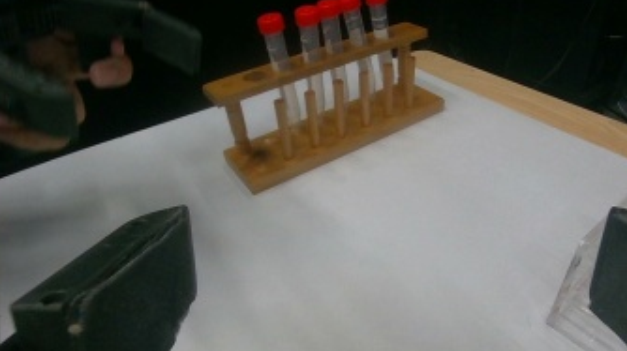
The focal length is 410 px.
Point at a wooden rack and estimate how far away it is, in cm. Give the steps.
Pixel: (269, 156)
Edges: (234, 137), (414, 77)
Size in the image = √((414 - 234)² + (137 - 77)²) = 190 px
Actual size ≈ 19.9 cm
Distance from the camera = focal length × actual size / size in the image = 410 × 19.9 / 190 = 42.9 cm
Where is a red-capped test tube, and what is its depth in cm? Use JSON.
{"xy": [308, 15], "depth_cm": 35.5}
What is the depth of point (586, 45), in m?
1.332
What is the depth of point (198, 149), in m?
0.440
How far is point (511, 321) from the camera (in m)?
0.258
